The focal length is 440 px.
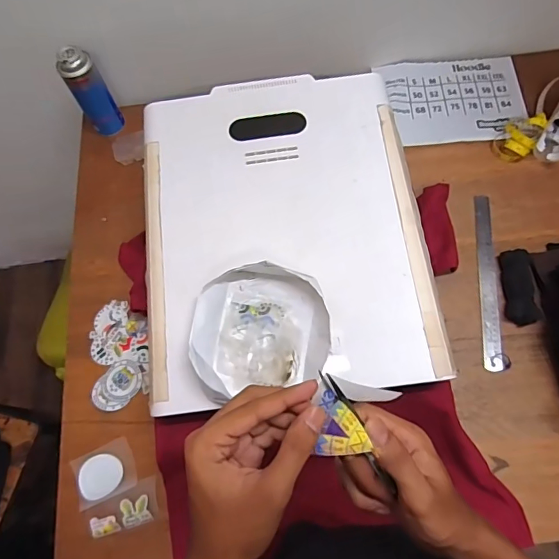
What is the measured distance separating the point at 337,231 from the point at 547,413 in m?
0.451

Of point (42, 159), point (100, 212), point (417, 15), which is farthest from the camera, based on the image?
point (42, 159)

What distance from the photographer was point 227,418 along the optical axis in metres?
0.310

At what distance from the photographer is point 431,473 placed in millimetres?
321

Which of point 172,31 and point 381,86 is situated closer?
point 381,86

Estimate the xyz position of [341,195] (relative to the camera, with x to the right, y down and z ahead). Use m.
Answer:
(0.093, -0.126, 0.660)

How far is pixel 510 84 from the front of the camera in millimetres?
914

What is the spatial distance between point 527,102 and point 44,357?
5.063 ft

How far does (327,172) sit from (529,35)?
2.311ft

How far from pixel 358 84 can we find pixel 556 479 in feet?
2.274

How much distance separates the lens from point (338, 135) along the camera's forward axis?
0.691 metres

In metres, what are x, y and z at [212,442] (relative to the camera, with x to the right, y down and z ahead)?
(-0.046, 0.112, 0.302)

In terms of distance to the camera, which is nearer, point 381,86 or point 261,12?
point 381,86

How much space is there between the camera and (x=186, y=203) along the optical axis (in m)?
0.667

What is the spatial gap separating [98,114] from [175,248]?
1.430ft

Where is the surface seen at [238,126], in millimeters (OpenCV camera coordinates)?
(-66, -247, 711)

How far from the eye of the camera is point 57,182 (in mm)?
1900

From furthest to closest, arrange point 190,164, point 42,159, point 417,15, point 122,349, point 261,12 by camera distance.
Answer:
point 42,159 > point 261,12 > point 417,15 > point 122,349 > point 190,164

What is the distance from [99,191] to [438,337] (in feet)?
2.297

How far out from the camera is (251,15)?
3.634 ft

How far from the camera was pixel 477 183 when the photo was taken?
0.839m

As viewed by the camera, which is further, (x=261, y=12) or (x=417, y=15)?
(x=261, y=12)

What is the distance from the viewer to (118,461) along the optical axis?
0.707 metres
